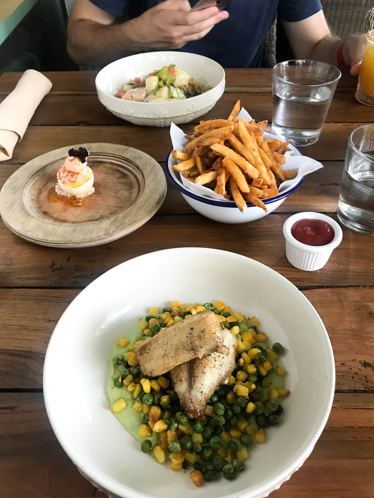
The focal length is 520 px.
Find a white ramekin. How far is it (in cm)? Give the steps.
Location: (309, 252)
Edge pixels: (299, 269), (321, 213)
Apparent span = sqrt((321 - 299)^2 + (269 - 213)^2) = 60 px
Physical span ≈ 6.4 cm
Depth = focal length * physical span / apparent span = 520 * 6.4 / 60 = 55.5 cm
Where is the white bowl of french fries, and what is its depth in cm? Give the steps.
Location: (235, 168)
Edge pixels: (166, 162), (321, 166)
Apparent span = sqrt((321 - 166)^2 + (166 - 162)^2) = 155 px
Physical span ≈ 17.3 cm
Depth = focal length * physical span / apparent span = 520 * 17.3 / 155 = 58.0 cm
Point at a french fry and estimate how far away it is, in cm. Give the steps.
Location: (236, 159)
Edge pixels: (213, 144), (258, 175)
Apparent span = sqrt((258 - 213)^2 + (175 - 144)^2) = 55 px
Physical span ≈ 5.8 cm
Depth = focal length * physical span / apparent span = 520 * 5.8 / 55 = 54.8 cm
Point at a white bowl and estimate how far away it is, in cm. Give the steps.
Location: (229, 206)
Edge pixels: (183, 198), (299, 186)
Apparent span = sqrt((299 - 183)^2 + (198 - 186)^2) = 117 px
Physical span ≈ 13.1 cm
Depth = focal length * physical span / apparent span = 520 * 13.1 / 117 = 58.2 cm
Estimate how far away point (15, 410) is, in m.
0.47
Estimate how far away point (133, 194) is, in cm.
66.5
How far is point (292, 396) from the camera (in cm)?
45.2
